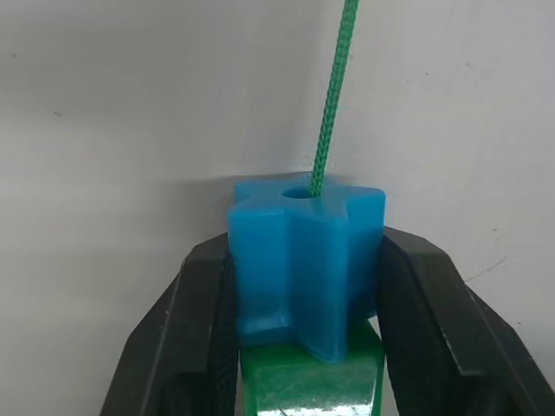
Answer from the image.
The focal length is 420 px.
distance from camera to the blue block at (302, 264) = 79 mm.
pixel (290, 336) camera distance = 85 mm.
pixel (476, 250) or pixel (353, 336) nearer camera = Pixel (353, 336).
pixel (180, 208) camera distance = 106 mm.
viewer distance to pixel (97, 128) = 98 mm.
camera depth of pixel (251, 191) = 88 mm.
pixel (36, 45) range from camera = 92 mm.
